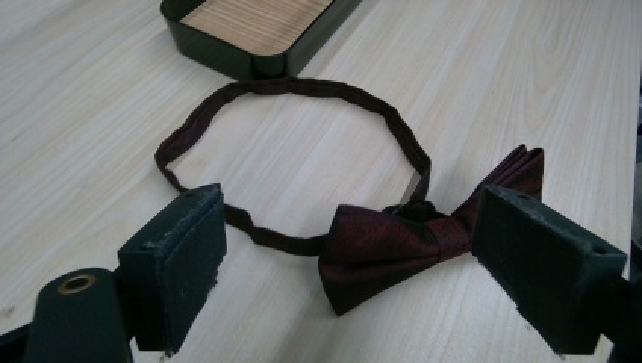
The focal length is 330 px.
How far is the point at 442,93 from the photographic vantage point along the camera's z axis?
0.236 m

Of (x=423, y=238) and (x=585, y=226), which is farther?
(x=585, y=226)

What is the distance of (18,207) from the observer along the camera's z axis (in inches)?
6.88

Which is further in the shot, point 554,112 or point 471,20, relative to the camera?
point 471,20

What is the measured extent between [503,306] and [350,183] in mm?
102

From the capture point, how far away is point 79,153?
0.193 m

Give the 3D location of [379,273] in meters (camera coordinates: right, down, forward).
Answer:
(0.026, 0.041, 0.146)

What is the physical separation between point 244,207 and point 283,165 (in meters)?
0.035

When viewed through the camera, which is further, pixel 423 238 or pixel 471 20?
pixel 471 20

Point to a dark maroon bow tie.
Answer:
[386,250]

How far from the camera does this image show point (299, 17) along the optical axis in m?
0.253

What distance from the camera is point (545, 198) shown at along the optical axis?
19.8 cm

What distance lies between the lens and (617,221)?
0.194m

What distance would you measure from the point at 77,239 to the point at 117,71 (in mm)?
122

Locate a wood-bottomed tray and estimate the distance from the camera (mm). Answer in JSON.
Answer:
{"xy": [227, 58], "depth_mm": 214}

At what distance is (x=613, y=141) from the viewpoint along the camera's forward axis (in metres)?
0.225

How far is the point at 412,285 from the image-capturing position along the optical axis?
16.8cm

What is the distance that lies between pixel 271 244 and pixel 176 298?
0.318 feet

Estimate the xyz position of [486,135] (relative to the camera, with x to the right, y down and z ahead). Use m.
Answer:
(0.111, -0.031, 0.219)
